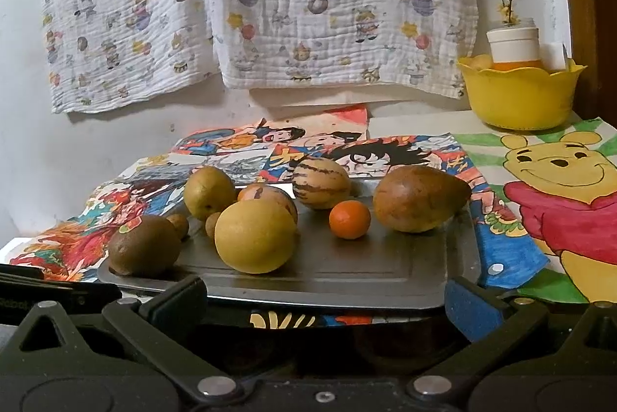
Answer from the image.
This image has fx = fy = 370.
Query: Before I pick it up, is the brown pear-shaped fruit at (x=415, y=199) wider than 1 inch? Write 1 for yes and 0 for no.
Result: 1
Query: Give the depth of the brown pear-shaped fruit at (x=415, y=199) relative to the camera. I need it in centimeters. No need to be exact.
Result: Maybe 26 centimeters.
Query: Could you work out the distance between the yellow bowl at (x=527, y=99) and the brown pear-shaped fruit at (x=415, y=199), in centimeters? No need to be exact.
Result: Close to 30 centimeters.
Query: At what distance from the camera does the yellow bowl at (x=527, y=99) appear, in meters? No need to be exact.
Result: Its depth is about 0.44 meters.
